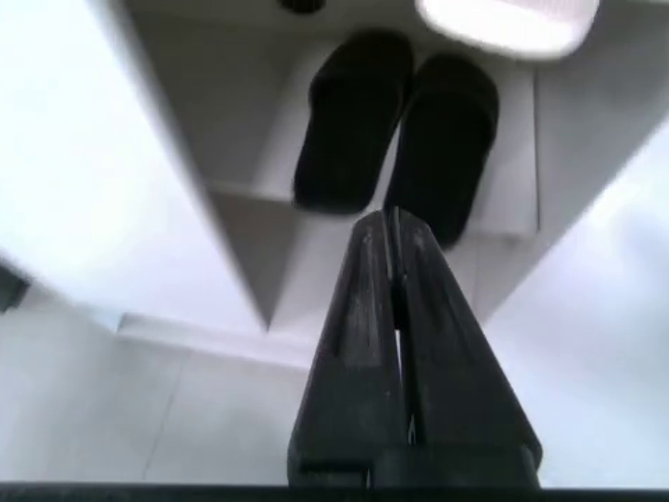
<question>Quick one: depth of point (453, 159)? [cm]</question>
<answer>38.3 cm</answer>
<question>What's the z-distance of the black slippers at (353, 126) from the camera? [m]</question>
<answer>0.407 m</answer>
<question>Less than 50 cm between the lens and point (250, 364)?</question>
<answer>nope</answer>
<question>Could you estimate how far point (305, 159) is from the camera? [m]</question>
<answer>0.405 m</answer>
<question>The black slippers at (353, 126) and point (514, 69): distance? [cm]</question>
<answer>17.7 cm</answer>
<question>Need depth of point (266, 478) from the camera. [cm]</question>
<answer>69.7 cm</answer>
